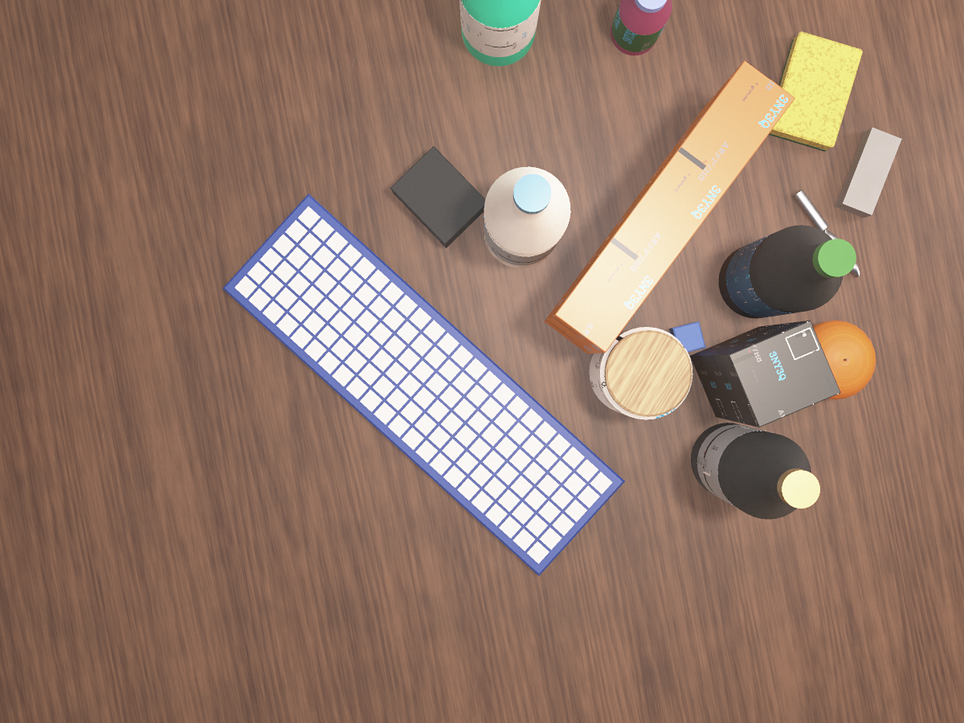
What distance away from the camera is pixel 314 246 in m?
1.29

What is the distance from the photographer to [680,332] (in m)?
1.28

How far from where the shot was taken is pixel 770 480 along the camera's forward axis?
3.439 ft

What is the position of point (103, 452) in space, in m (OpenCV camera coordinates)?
(-0.388, 0.093, 1.309)

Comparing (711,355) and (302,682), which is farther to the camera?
(302,682)

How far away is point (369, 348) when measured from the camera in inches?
50.87

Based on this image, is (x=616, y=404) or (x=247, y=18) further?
(x=247, y=18)

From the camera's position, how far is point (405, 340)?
1292 mm

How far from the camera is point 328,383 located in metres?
1.30

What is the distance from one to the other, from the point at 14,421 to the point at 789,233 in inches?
31.14

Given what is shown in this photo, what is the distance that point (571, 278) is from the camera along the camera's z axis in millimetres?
1309

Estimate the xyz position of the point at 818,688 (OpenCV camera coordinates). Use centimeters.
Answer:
(34.4, 33.5, 130.9)

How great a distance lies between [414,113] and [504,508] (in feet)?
1.36

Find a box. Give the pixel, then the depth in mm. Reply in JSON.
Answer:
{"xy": [669, 210], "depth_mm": 1113}

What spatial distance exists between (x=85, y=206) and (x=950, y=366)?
35.47 inches

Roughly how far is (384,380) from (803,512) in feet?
1.47

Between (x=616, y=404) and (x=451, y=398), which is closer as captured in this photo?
(x=616, y=404)

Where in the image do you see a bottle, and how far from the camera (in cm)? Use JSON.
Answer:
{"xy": [753, 470], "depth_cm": 108.6}

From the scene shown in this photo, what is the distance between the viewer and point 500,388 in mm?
1292
